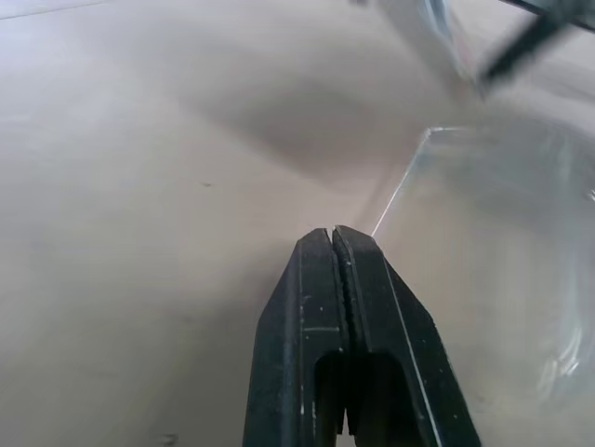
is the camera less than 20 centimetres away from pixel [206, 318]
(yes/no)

yes

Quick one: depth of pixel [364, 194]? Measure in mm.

129 millimetres

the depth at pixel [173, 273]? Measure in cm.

9.5 centimetres

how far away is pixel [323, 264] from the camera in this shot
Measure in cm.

7.2 centimetres

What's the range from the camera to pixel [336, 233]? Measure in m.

0.086 metres

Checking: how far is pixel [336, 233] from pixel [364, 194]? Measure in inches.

1.9 inches

